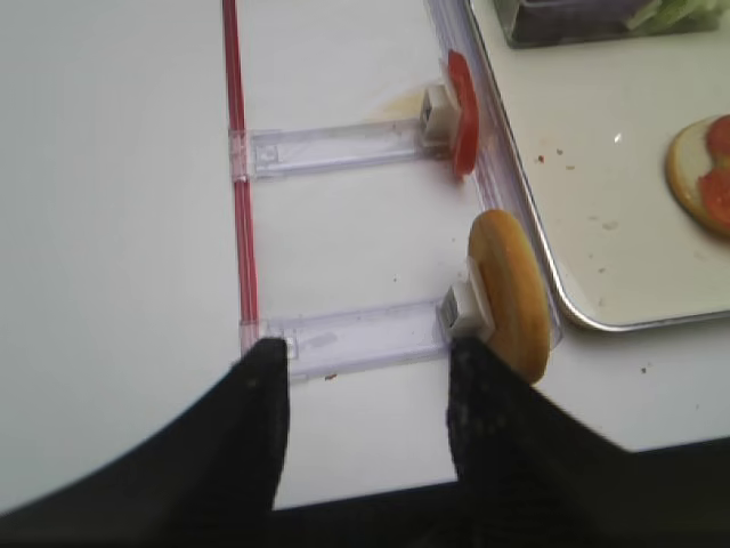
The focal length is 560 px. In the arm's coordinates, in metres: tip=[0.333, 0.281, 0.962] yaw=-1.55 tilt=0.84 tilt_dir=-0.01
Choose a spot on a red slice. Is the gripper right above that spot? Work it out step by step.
Red slice: pixel (713, 206)
Where the gripper would land: (354, 469)
Gap right in the image ≈ 0.233 m
Gap up in the image ≈ 0.156 m
Image right, in the arm's axes = (cos(yaw), sin(yaw)) = (cos(-1.55), sin(-1.55)) = (0.021, -1.000)
Image up, in the arm's axes = (-sin(yaw), cos(yaw)) = (1.000, 0.021)
Move = gap right * image right + gap up * image up = 0.233 * (0.021, -1.000) + 0.156 * (1.000, 0.021) = (0.161, -0.230) m
Goal = tip + move = (0.333, 0.281) + (0.161, -0.230) = (0.494, 0.051) m
Distance to move = sqrt(0.161^2 + (-0.230)^2) = 0.281 m
Lined up (within 0.02 m)? 0.281 >= 0.02, so no
